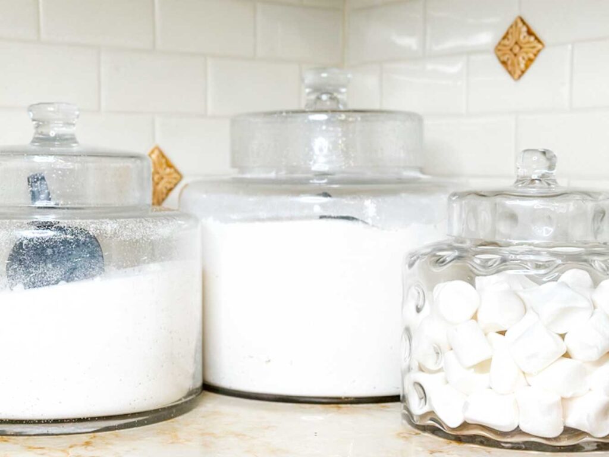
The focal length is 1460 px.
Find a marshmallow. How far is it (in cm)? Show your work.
Position in the image: (558, 306)
Edge pixels: (518, 292), (589, 316)
Apparent span = √((589 − 518)² + (316 − 292)²) = 75 px
Actual span ≈ 5.4 cm
Distance from the camera = focal length × actual span / apparent span = 1460 × 5.4 / 75 = 105.1 cm
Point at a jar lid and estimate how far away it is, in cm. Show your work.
Position in the image: (327, 134)
Edge pixels: (231, 132), (421, 134)
Apparent span = √((421 − 231)² + (134 − 132)²) = 190 px
Actual span ≈ 16.4 cm
Distance from the camera = focal length × actual span / apparent span = 1460 × 16.4 / 190 = 126.0 cm
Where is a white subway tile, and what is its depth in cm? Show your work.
Position in the image: (153, 82)
Edge pixels: (101, 78), (204, 85)
Apparent span = √((204 − 101)² + (85 − 78)²) = 103 px
Actual span ≈ 10.1 cm
Distance from the camera = focal length × actual span / apparent span = 1460 × 10.1 / 103 = 143.2 cm
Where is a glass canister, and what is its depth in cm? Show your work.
Position in the image: (311, 249)
Edge pixels: (280, 398), (348, 76)
Apparent span = √((348 − 280)² + (398 − 76)²) = 329 px
Actual span ≈ 27.4 cm
Distance from the camera = focal length × actual span / apparent span = 1460 × 27.4 / 329 = 121.6 cm
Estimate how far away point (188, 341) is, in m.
1.190
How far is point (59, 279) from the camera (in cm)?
110.0
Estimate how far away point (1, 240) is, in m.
1.105
